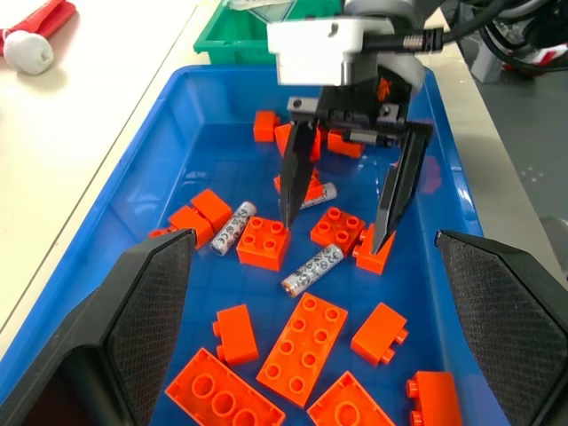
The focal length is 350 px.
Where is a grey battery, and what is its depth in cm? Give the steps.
Pixel: (328, 257)
Edge pixels: (286, 291), (340, 249)
Size in pixels = sqrt((340 - 286)**2 + (291 - 249)**2) = 68 px
Physical size ~ 4.6 cm
Distance from the camera = focal length * physical size / size in pixels = 350 * 4.6 / 68 = 23.7 cm
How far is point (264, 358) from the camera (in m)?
0.20
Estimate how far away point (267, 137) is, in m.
0.32
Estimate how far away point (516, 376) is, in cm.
6.6
